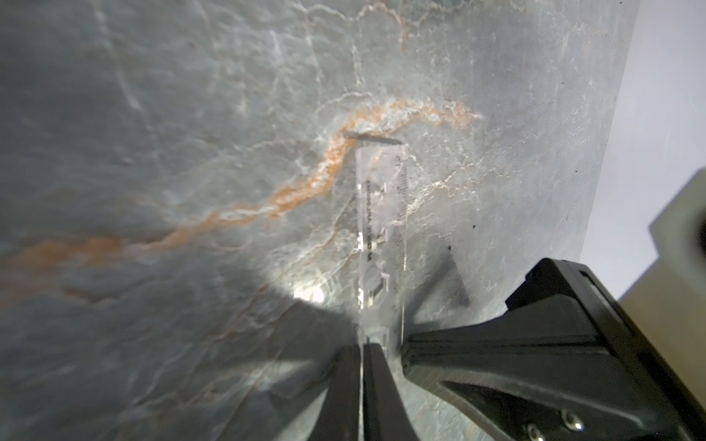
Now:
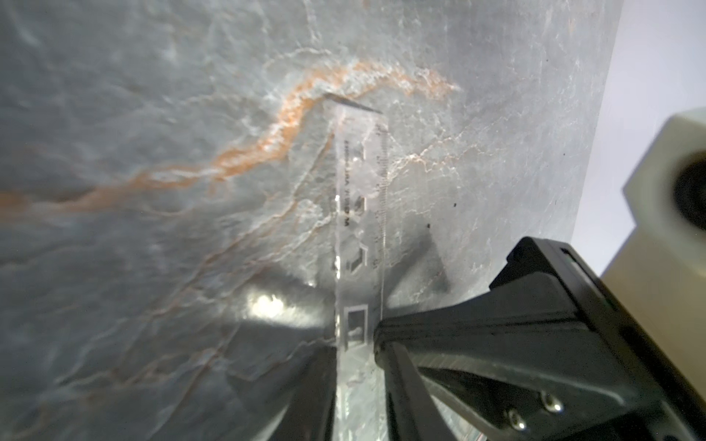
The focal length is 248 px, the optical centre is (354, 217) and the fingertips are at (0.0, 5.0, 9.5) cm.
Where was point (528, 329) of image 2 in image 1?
[551, 351]
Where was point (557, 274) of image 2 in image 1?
[577, 297]
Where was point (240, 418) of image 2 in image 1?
[279, 434]
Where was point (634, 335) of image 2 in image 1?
[653, 361]
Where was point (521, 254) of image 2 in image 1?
[541, 275]
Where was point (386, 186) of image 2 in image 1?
[413, 212]
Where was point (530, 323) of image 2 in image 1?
[552, 345]
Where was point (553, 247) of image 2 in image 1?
[572, 269]
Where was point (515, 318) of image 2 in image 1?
[538, 339]
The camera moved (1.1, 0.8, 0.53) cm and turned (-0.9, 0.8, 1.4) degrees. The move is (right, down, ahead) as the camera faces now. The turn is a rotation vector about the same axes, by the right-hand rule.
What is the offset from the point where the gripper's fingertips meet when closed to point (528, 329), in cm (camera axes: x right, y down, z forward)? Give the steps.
Same point in image 1: (551, 351)
Lens distortion: small
With the camera's turn undone = (551, 351) rotated by (0.9, -0.8, -1.4) degrees = (547, 340)
Disparity in x = 547 - 528 = 19 px
Pixels from centre = 547 - 354 = 193 px
Depth = (focal length * move right - pixels from centre * move ahead) / disparity = (248 * 1.1 - 193 * 0.53) / 19 = (272.8 - 102.29) / 19 = 170.51 / 19 = 9.0 cm
Right of the camera: about 6.3 cm
Down from the camera: about 3.8 cm
Offset = (right, down, depth) - fingertips = (6.3, 3.8, 9.0) - (0.0, 5.0, 9.5) = (6.3, -1.2, -0.5) cm
Between the fingers? no
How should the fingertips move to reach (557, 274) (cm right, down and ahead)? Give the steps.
Same point in image 1: (577, 297)
Lens distortion: small
With the camera's turn undone = (577, 297) rotated by (0.9, -0.8, -1.4) degrees = (572, 286)
Disparity in x = 572 - 557 = 15 px
Pixels from centre = 572 - 354 = 218 px
Depth = (focal length * move right - pixels from centre * move ahead) / disparity = (248 * 1.1 - 218 * 0.53) / 15 = (272.8 - 115.54) / 15 = 157.26 / 15 = 10.5 cm
Right of the camera: about 8.7 cm
Down from the camera: about 2.3 cm
Offset = (right, down, depth) - fingertips = (8.7, 2.3, 10.5) - (0.0, 5.0, 9.5) = (8.7, -2.7, 1.0) cm
Between the fingers? no
